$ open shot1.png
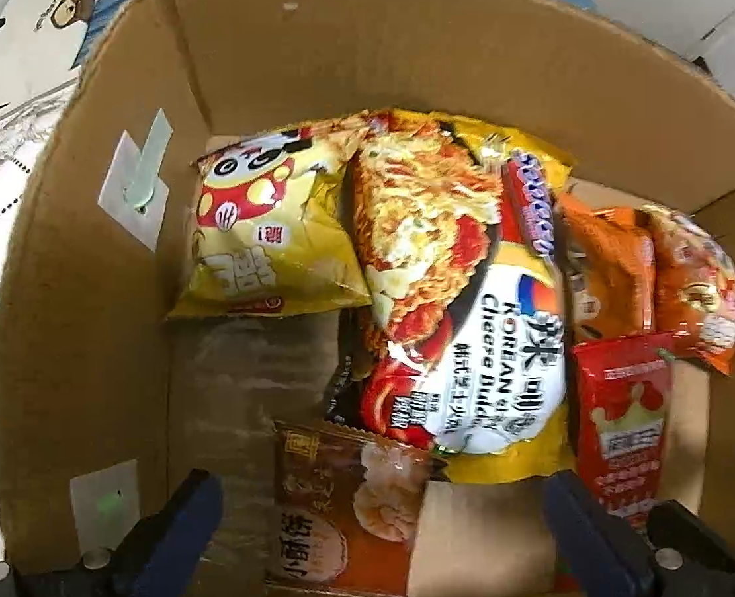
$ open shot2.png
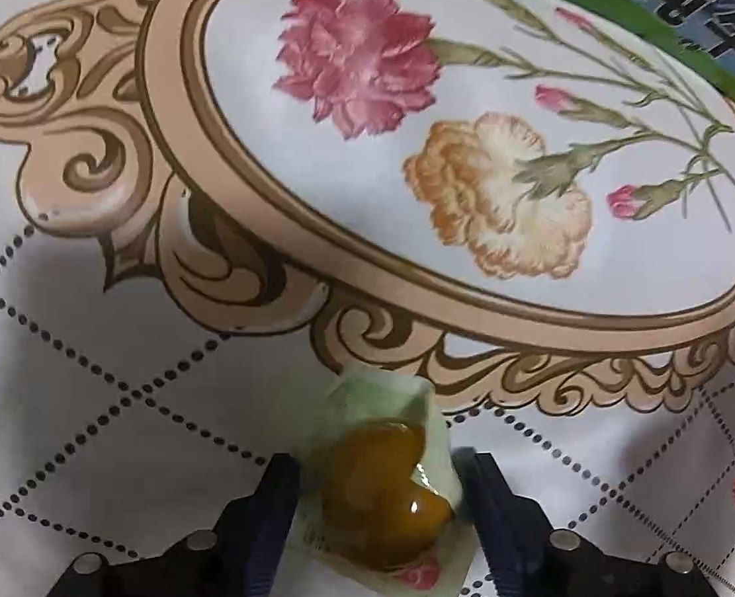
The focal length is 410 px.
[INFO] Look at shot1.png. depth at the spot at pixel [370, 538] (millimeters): 139
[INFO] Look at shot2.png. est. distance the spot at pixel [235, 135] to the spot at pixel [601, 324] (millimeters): 133
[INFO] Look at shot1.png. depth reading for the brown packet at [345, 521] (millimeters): 139
